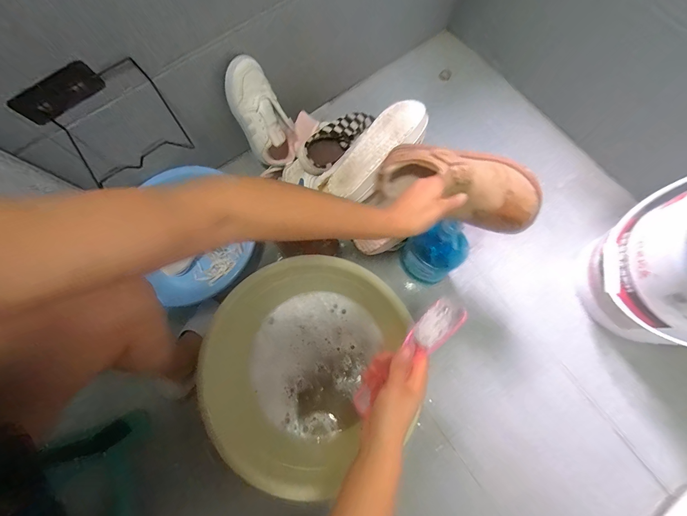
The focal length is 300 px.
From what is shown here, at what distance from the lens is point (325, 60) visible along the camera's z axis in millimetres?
767

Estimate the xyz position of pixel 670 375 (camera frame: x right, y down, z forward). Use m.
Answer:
(0.692, 0.249, 0.643)

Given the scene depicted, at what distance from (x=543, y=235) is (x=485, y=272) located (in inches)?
6.73

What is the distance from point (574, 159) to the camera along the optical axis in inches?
31.28

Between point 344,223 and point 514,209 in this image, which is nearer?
point 344,223

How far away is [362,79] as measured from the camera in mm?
859

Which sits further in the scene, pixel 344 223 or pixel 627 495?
pixel 627 495

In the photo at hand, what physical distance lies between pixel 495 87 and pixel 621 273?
58.4cm

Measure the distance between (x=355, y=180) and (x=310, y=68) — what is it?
38.1 cm

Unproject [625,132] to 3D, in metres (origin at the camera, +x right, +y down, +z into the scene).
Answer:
(0.691, -0.307, 0.744)

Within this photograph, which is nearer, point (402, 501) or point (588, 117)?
point (402, 501)

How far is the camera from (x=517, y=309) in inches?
27.43

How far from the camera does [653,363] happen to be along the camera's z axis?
0.649m

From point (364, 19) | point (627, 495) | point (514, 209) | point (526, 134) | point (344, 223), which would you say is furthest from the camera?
point (526, 134)

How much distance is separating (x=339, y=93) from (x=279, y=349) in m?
0.709

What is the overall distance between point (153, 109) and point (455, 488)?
97.6 centimetres

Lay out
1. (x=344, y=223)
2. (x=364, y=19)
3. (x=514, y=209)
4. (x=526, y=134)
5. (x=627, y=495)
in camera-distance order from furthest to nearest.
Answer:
1. (x=526, y=134)
2. (x=364, y=19)
3. (x=627, y=495)
4. (x=514, y=209)
5. (x=344, y=223)

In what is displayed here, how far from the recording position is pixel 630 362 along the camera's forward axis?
0.652 metres

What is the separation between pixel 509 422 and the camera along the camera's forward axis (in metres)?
0.634

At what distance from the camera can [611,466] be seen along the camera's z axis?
60.0 centimetres

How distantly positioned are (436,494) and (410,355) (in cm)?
43.2

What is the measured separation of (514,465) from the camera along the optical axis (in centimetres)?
61.0

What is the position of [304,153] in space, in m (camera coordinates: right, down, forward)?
(-0.091, -0.241, 0.699)
